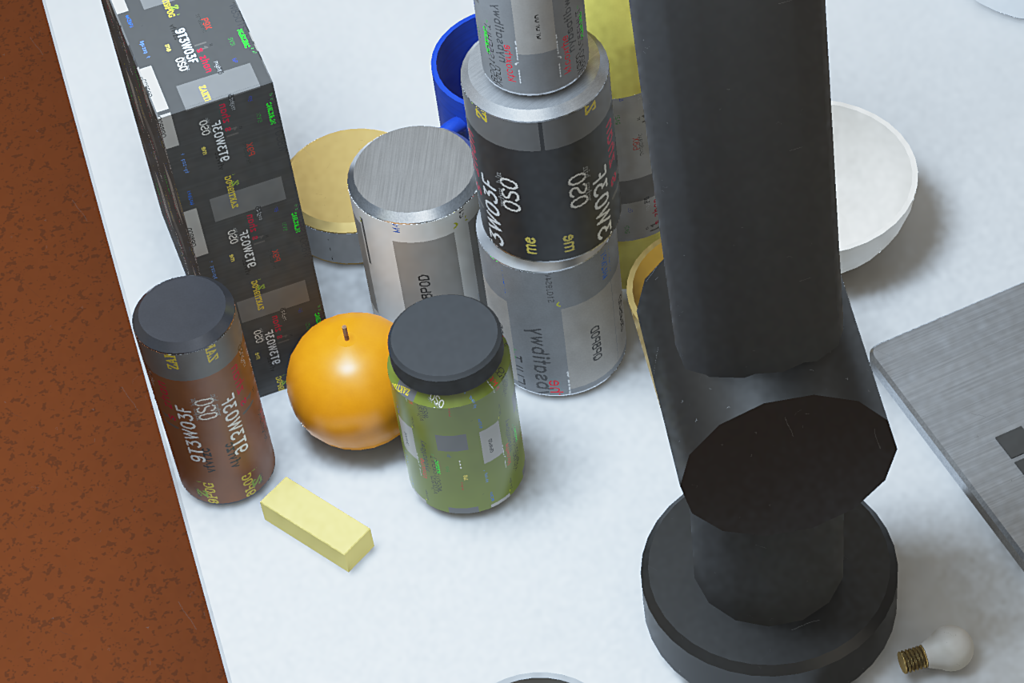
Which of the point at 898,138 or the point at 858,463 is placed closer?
the point at 858,463

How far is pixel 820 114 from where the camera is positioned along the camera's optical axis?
1.008 meters

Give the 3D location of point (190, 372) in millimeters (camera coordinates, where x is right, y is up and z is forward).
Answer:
(-163, -16, 1284)

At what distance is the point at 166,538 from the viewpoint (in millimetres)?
2262

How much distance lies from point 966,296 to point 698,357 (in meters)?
0.356

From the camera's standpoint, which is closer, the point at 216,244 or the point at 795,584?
the point at 795,584

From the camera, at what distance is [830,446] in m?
1.120

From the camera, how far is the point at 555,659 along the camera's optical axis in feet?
4.225

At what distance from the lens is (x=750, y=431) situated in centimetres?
110.3

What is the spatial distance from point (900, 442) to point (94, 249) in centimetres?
131.2

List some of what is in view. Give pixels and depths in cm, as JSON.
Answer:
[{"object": "block", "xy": [317, 524], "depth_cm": 133.7}]

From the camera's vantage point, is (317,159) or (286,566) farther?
(317,159)

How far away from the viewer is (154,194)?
1.533m

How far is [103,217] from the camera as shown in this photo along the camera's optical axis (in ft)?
5.005

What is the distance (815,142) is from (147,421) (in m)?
1.424

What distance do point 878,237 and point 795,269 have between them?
34.5cm

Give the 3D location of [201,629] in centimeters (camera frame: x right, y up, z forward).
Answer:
(-26.9, -25.0, 219.4)

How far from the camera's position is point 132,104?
1.432 metres
